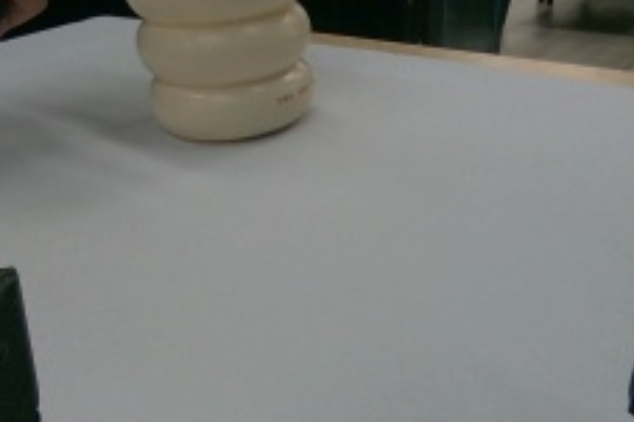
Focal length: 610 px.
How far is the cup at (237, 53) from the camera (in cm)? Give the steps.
Actual span: about 9.2 cm
Edges: (141, 53), (303, 53)
Span in the image = 303 - 141 = 162 px
Depth = focal length * actual span / span in the image = 610 * 9.2 / 162 = 34.6 cm
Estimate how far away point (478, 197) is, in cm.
28.1
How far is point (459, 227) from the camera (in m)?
0.261
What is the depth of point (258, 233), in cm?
27.1
